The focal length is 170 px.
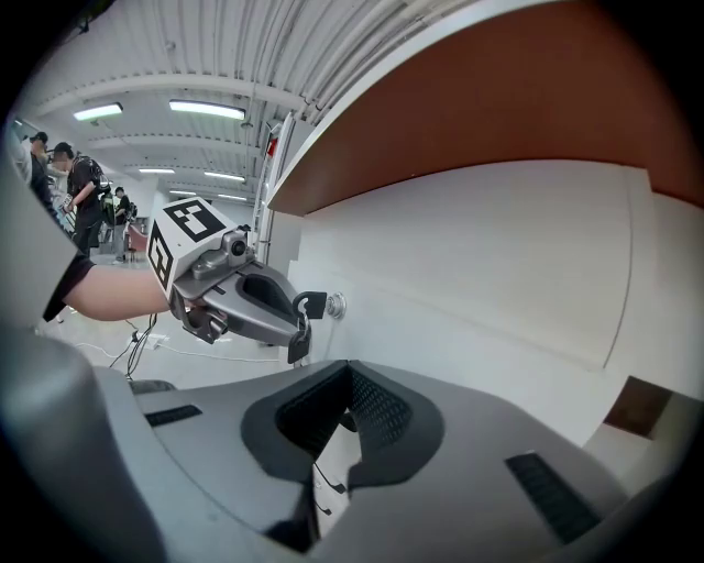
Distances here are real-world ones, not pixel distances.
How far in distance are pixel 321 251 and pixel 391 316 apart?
0.419ft

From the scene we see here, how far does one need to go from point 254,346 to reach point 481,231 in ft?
4.185

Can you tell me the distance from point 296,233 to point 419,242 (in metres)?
1.031

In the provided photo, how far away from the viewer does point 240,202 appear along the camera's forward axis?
5.241m

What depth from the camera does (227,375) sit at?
0.679 m

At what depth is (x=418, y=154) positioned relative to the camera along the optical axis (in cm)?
7.1

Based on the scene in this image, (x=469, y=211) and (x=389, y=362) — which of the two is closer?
(x=469, y=211)

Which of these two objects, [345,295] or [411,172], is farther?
[345,295]

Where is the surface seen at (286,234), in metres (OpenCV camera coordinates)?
(-0.400, -0.284, 0.970)

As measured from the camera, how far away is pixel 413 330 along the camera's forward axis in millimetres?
93

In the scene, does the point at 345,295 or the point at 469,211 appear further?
the point at 345,295

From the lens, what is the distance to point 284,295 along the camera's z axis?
18.0 cm

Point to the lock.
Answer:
(333, 306)

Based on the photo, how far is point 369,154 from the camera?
0.081 m

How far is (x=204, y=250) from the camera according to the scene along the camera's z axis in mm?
131

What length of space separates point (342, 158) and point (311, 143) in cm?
2.1

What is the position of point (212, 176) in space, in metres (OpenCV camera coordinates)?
(-4.339, -3.268, 3.782)

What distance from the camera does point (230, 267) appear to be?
0.159 metres
